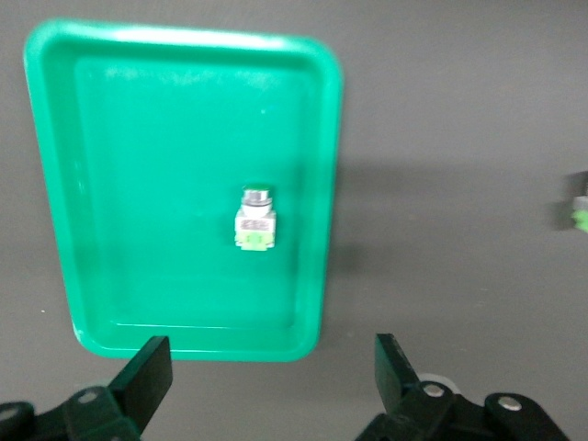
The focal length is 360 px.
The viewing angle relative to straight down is 19 degrees.
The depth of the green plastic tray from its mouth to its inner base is 2.9 cm.
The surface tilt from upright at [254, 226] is 89 degrees.
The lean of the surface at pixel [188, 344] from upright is 29 degrees.
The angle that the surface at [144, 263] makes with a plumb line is 89 degrees.
